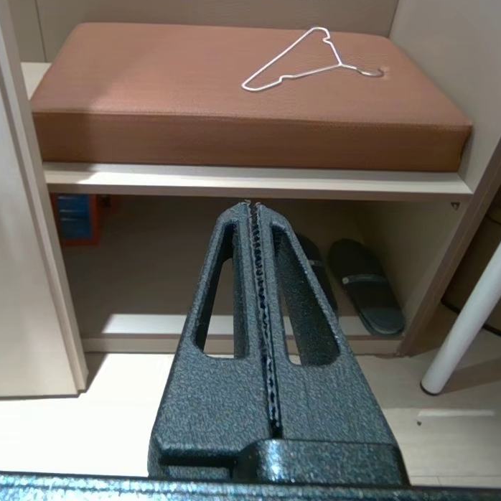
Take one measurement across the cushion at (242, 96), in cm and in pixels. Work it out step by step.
Physical size: about 67.2 cm
Endpoints: (35, 91), (453, 102)
Size in pixels = sqrt((453 - 35)^2 + (102 - 91)^2) = 418 px
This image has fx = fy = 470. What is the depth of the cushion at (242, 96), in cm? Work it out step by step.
Depth = focal length * physical size / size in pixels = 470 * 67.2 / 418 = 75.6 cm
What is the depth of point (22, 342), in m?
0.782
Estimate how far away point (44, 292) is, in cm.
71.2
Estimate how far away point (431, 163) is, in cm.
75.2
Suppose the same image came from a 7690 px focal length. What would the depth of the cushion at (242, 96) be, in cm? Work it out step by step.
Depth = focal length * physical size / size in pixels = 7690 * 67.2 / 418 = 1236.3 cm
